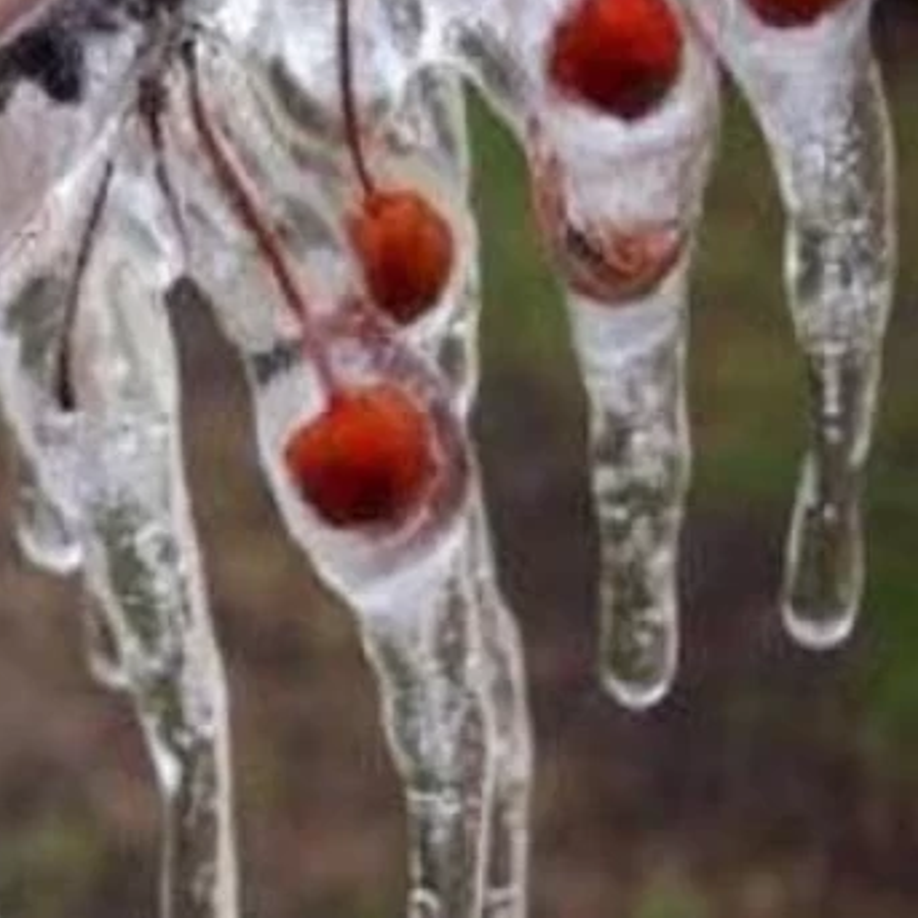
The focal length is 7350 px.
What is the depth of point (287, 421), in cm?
41.8
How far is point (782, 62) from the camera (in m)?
0.435
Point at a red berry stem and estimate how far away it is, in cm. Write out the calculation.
Pixel: (255, 220)
Endpoints: (183, 52), (335, 394)
Size in pixels = sqrt((335 - 183)^2 + (394 - 52)^2) = 374 px
Actual size ≈ 2.2 cm
Distance = focal length * actual size / size in pixels = 7350 * 2.2 / 374 = 43.2 cm
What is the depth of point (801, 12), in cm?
42.5
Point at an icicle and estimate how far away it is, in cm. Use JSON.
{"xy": [804, 148], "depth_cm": 45.5}
